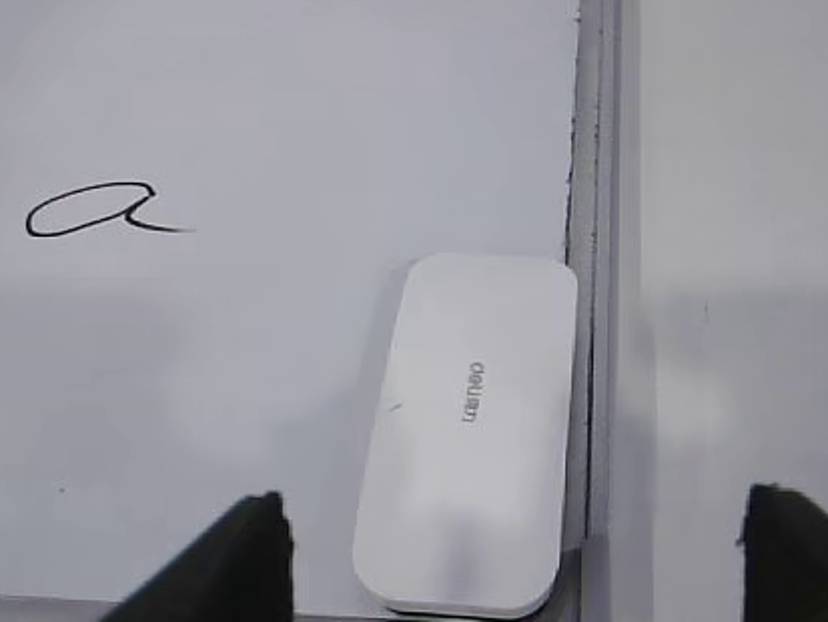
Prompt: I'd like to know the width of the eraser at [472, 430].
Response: Looks like 6 cm.

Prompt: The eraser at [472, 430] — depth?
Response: The eraser at [472, 430] sits about 31 cm away.

